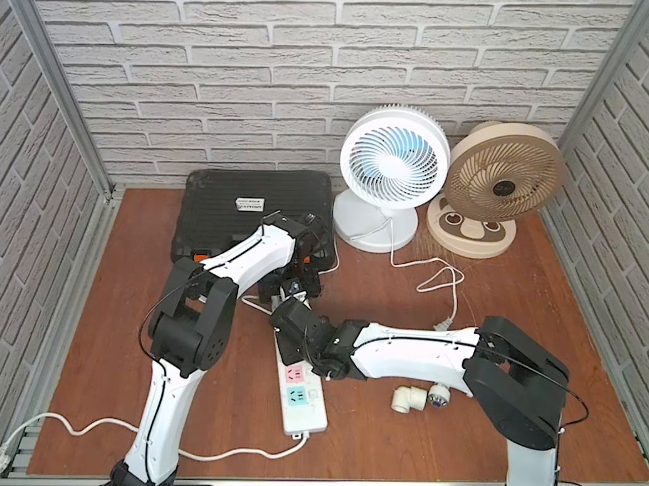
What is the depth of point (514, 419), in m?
0.48
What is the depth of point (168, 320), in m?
0.59
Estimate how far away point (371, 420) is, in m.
0.85
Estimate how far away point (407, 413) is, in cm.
85.2
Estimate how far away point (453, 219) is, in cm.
113.1
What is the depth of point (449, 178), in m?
0.93
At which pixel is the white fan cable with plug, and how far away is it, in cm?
(446, 324), 93.7 cm
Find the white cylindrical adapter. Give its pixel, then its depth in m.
(404, 399), 0.847 m
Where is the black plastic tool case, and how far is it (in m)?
(214, 208), 1.081 m
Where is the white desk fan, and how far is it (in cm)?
(390, 168), 93.4 cm
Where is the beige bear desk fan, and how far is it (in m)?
(500, 176), 0.923 m
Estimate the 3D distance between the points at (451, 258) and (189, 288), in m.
0.72
